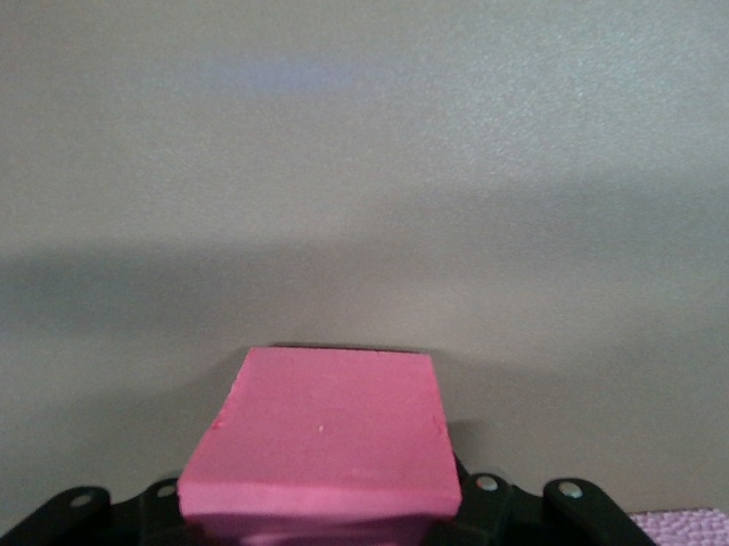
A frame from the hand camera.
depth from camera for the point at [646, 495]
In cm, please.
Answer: Depth: 16.3 centimetres.
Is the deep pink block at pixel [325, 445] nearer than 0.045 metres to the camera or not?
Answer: Nope
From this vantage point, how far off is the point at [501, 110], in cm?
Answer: Around 13.7 centimetres.
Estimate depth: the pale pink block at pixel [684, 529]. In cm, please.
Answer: It's 16.0 centimetres away.
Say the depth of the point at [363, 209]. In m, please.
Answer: I'd estimate 0.143 metres.
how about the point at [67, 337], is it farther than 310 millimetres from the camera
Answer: Nope
